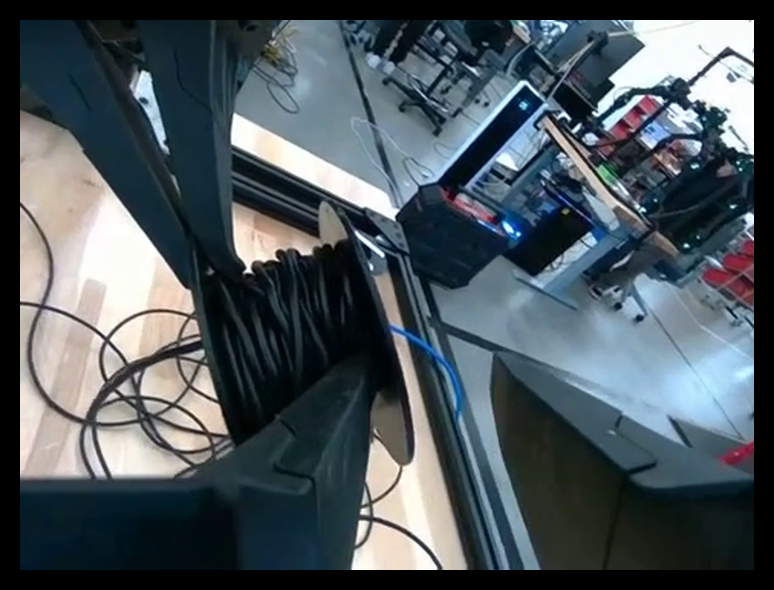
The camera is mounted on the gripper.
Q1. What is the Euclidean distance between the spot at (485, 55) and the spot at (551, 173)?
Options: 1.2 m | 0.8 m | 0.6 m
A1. 1.2 m

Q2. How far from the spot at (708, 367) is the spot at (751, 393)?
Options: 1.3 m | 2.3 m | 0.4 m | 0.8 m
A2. 0.4 m

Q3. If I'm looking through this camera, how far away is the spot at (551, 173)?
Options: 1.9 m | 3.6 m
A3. 3.6 m

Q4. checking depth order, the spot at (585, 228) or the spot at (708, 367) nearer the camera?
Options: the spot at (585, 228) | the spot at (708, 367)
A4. the spot at (585, 228)

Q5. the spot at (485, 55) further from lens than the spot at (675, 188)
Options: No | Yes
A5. Yes

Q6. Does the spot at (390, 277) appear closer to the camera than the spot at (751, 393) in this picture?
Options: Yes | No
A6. Yes

